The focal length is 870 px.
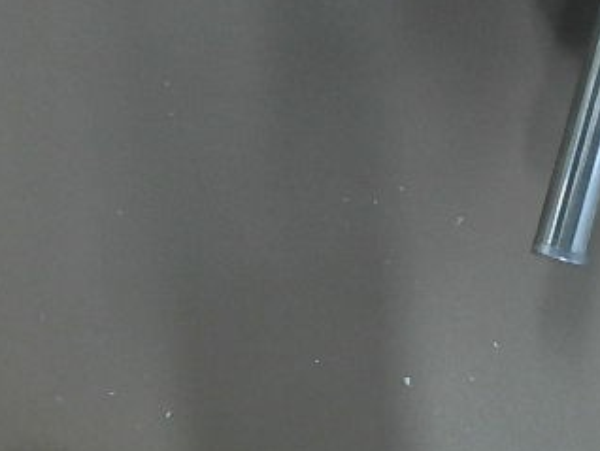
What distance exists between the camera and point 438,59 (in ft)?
1.08

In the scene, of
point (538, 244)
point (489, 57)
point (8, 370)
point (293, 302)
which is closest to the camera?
point (538, 244)

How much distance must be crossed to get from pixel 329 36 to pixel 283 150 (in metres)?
0.05

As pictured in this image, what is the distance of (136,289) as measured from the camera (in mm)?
361

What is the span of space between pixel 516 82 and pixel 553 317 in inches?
3.60

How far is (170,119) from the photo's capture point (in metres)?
0.35

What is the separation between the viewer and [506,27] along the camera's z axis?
32.4 cm

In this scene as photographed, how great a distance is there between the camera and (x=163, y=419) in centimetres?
36.1

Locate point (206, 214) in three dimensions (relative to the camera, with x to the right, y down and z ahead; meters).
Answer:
(-0.036, -0.004, 0.353)

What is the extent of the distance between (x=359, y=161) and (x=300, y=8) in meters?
0.06

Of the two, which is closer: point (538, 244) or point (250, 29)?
point (538, 244)

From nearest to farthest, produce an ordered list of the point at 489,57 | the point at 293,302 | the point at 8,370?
the point at 489,57
the point at 293,302
the point at 8,370

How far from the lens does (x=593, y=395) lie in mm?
323

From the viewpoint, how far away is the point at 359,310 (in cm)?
34.1

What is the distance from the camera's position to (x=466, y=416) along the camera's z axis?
13.15 inches

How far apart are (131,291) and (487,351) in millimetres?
144

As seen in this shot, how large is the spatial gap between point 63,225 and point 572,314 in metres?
0.20

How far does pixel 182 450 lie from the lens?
14.16 inches

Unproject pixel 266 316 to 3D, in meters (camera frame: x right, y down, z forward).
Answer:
(-0.013, 0.036, 0.350)

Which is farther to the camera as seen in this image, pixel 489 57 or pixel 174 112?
pixel 174 112

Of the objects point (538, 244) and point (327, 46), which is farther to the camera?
point (327, 46)

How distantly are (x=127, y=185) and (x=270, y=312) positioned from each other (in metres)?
0.08

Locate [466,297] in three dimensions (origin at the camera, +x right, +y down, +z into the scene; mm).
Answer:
(64, 28, 332)
